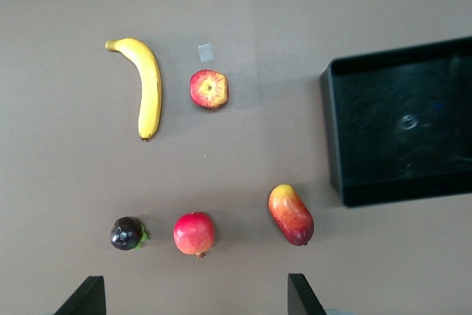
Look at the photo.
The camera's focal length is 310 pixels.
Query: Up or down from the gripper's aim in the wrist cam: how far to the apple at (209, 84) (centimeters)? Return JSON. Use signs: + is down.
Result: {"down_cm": -16}
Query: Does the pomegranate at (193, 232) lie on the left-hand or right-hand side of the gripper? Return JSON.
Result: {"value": "left"}
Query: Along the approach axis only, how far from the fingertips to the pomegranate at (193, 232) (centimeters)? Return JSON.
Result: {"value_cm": 39}
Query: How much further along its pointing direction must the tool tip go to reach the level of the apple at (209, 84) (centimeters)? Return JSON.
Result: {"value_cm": 37}
